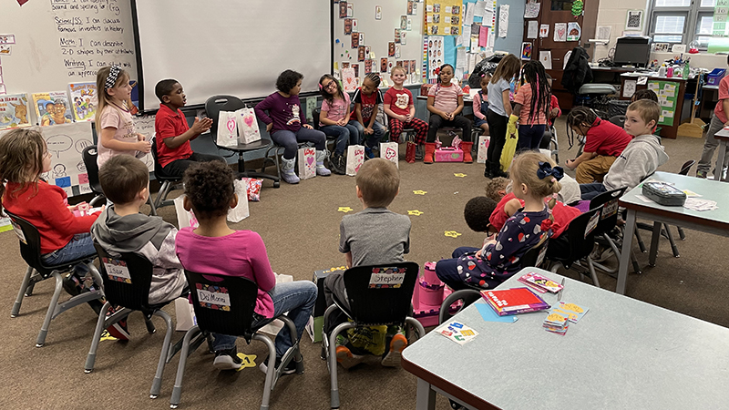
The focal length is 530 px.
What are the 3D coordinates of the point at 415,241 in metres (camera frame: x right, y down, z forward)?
(0.35, 0.26, 3.70)

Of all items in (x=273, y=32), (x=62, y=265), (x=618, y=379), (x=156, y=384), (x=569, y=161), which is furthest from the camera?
(x=273, y=32)

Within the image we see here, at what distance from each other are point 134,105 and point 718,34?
8390 mm

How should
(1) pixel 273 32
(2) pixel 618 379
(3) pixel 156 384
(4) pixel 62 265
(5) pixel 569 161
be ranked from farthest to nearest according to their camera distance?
(1) pixel 273 32, (5) pixel 569 161, (4) pixel 62 265, (3) pixel 156 384, (2) pixel 618 379

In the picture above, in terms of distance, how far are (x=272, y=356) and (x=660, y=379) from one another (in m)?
1.26

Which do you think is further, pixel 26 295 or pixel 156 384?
pixel 26 295

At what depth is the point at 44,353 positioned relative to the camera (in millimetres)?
2398

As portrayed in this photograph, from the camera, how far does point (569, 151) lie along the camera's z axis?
21.9 feet

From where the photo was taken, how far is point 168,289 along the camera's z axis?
7.09 ft

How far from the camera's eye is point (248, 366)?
2.31m

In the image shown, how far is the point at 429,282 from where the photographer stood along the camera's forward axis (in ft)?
8.59

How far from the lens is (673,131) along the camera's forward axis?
7.34m

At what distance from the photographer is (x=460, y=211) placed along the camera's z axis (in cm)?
437

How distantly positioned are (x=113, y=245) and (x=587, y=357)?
1.75m

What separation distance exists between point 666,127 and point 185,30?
640cm

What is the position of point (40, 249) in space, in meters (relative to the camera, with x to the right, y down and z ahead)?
(-1.45, 0.20, 2.39)

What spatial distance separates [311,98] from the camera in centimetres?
595

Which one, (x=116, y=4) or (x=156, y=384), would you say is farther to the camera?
(x=116, y=4)

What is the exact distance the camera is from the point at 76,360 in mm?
2342

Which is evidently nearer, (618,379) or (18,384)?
(618,379)

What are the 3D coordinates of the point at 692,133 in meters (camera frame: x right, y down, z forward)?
(4.62, -1.01, 7.52)

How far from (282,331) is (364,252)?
1.60 feet

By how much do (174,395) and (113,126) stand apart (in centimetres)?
211
